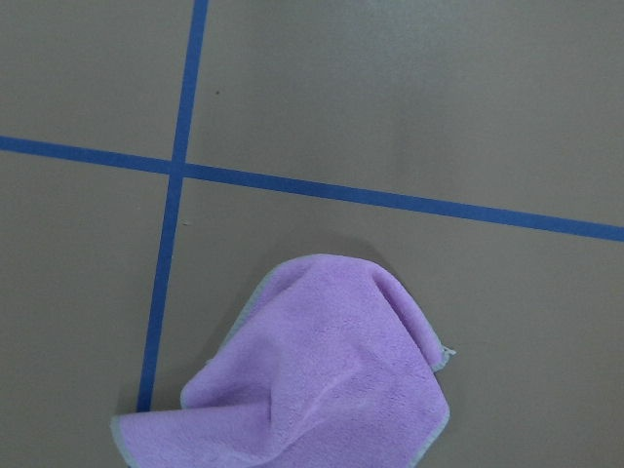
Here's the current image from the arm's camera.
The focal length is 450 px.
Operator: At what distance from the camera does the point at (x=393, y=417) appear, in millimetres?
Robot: approximately 312 millimetres
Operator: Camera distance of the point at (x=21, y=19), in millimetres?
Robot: approximately 322 millimetres
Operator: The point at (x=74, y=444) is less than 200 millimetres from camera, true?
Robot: no
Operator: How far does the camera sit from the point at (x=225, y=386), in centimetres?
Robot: approximately 30.3 centimetres
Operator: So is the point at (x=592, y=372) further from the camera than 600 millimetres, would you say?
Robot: no
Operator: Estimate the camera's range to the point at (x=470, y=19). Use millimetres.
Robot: approximately 307 millimetres
